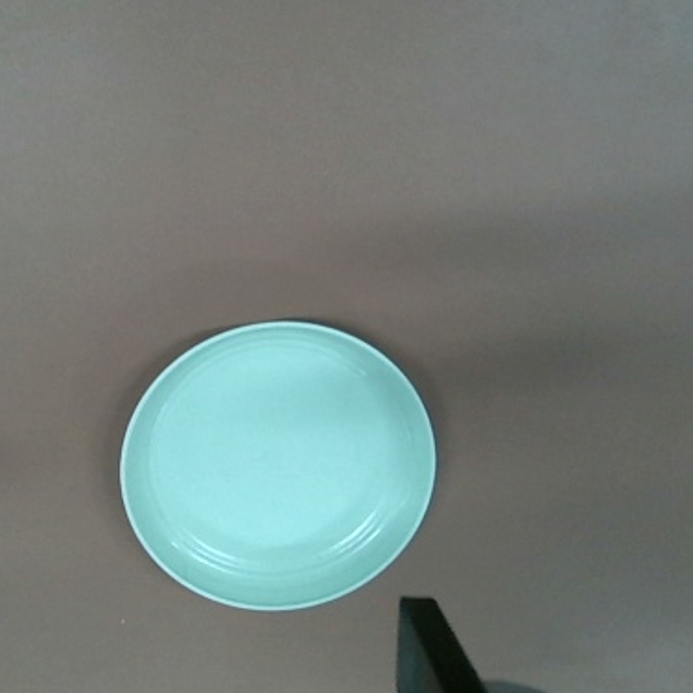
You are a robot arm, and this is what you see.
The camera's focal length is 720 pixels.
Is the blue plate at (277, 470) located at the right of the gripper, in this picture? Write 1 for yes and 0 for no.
1
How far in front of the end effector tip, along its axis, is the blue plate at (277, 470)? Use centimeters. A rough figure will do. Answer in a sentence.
Along where the gripper points, the separation between its tips and the blue plate at (277, 470) is 30 centimeters.
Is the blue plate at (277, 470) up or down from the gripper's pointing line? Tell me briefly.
Go down.
